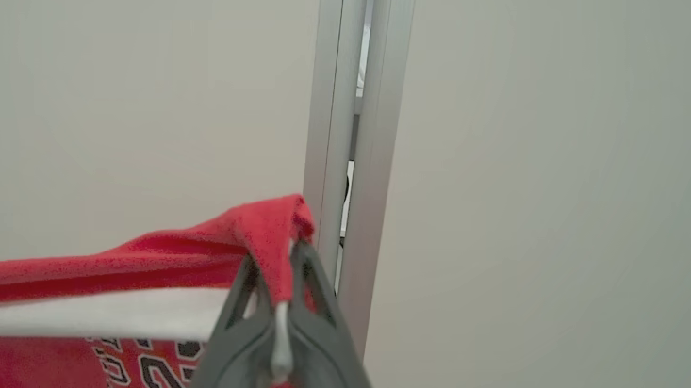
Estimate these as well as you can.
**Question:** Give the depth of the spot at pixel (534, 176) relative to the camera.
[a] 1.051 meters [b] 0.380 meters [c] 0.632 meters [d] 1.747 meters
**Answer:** b

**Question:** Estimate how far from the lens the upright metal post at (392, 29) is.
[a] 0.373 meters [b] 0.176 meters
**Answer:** a

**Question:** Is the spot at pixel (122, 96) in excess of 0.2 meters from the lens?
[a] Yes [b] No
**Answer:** a

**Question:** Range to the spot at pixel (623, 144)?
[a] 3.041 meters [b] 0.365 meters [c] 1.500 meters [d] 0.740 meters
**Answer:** b

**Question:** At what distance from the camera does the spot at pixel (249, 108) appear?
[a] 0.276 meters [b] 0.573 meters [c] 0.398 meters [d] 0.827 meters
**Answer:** c

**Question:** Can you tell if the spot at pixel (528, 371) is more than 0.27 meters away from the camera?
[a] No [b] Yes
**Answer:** b

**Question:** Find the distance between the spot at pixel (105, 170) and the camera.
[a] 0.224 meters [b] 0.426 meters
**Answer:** b

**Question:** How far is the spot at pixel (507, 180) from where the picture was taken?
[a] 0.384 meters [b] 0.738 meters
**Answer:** a

